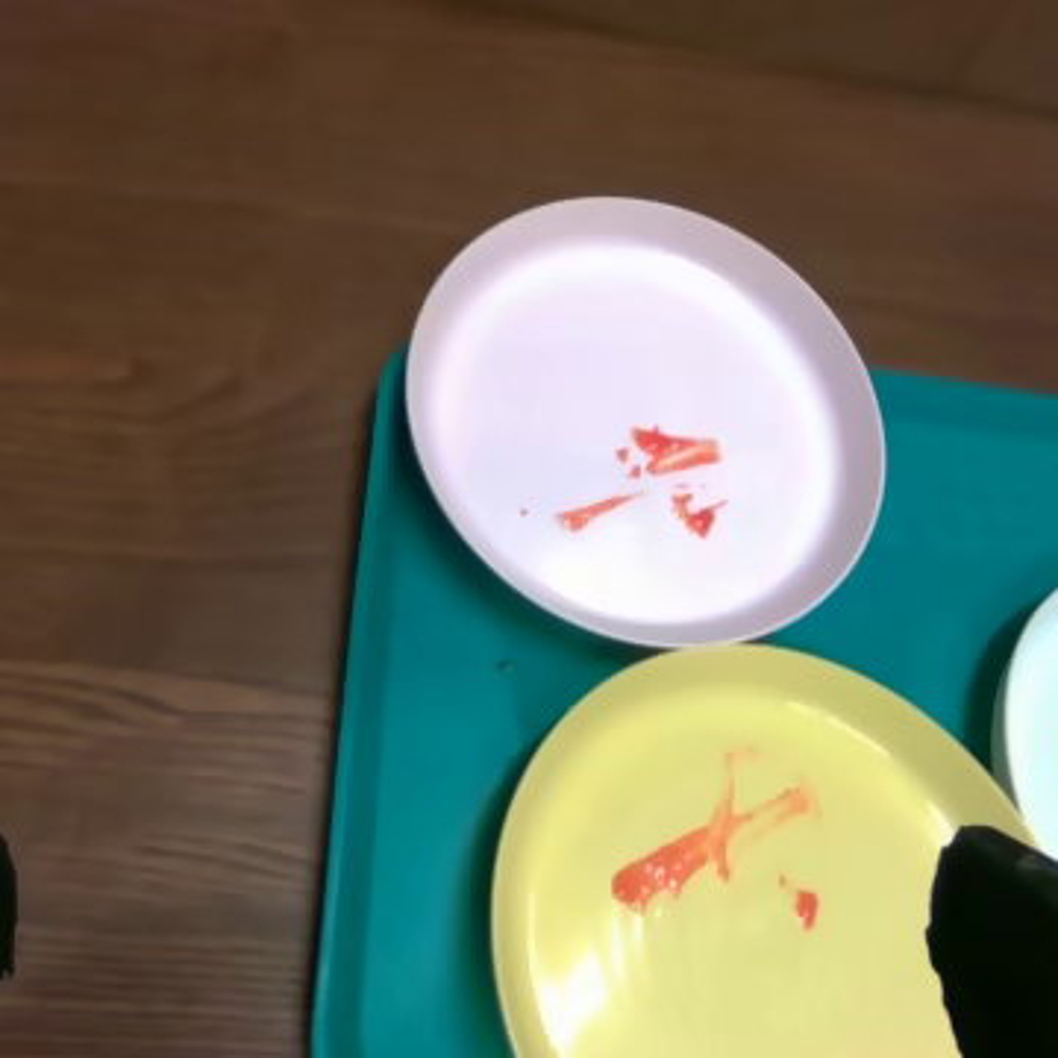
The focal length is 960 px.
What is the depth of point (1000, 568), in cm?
38.8
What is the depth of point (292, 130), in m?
0.44
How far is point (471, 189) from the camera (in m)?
0.44
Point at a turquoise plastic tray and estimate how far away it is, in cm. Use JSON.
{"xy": [1047, 486], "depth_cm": 41.2}
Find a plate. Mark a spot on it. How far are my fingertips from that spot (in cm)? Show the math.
Where the fingertips would meet: pixel (464, 870), depth ≈ 9.5 cm
Plate: pixel (642, 409), depth ≈ 37.6 cm
Ahead = object depth - fingertip depth = 37.6 - 9.5 = 28.1 cm
Right of the fingertips ≈ 6.7 cm
Down from the fingertips ≈ -8.2 cm
Distance = sqrt(ahead^2 + right^2 + down^2) = sqrt(28.1^2 + 6.7^2 + (-8.2)^2) = 30.0 cm
